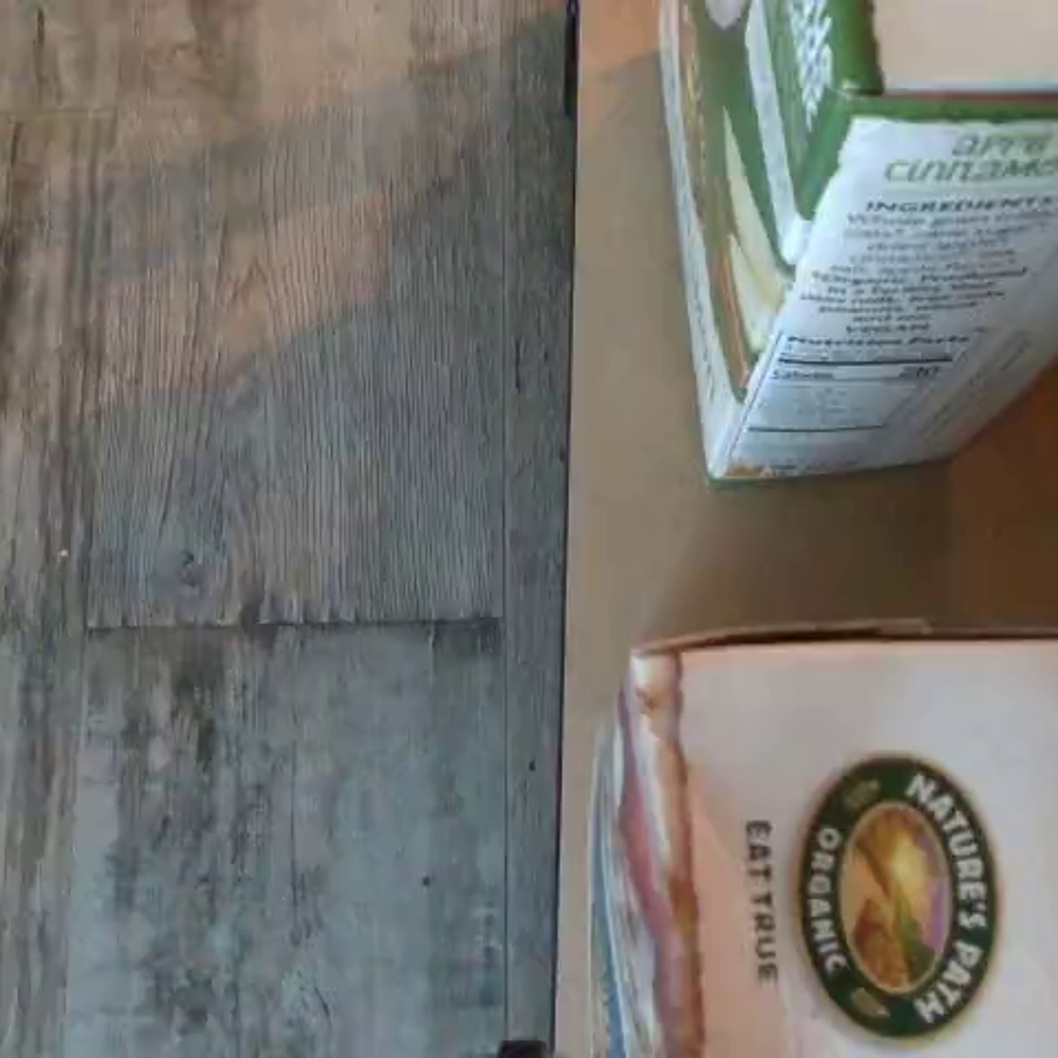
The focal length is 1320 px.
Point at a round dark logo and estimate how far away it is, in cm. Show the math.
Pixel: (895, 882)
Endpoints: (799, 898), (997, 898)
Span in the image = 997 - 799 = 198 px
Physical span: about 2.1 cm
Depth = focal length * physical span / span in the image = 1320 * 2.1 / 198 = 14.0 cm
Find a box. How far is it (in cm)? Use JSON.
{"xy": [926, 188], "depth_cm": 17.1}
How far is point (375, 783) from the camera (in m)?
0.414
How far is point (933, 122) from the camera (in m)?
0.154
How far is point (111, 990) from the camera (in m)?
0.403
